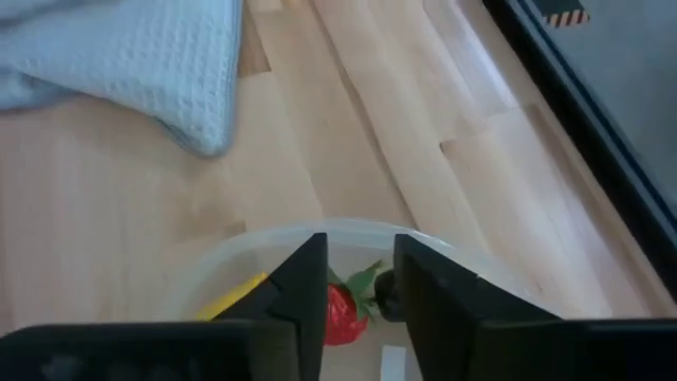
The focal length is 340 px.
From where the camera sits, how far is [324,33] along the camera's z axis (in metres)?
0.249

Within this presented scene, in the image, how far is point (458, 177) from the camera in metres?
0.220

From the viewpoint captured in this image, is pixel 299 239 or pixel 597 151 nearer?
pixel 299 239

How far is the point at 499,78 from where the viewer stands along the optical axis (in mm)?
254

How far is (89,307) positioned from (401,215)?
0.170 metres

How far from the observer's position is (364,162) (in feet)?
0.707

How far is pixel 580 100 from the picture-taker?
0.235m

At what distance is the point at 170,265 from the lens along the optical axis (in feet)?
0.592

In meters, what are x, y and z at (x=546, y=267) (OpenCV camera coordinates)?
(0.126, 0.046, 0.205)

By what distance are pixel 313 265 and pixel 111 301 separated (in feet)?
0.475

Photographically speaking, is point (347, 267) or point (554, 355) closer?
point (554, 355)

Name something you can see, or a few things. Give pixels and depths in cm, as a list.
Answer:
- tupperware (358,239): 19.0 cm

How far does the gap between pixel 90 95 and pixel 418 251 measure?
221 millimetres

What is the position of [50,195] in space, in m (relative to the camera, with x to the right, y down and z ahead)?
(-0.155, 0.003, 0.186)

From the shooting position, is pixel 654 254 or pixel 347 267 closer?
pixel 347 267

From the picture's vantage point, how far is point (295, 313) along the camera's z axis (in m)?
0.060

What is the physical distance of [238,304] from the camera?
0.210 feet

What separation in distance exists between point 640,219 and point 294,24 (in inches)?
10.35
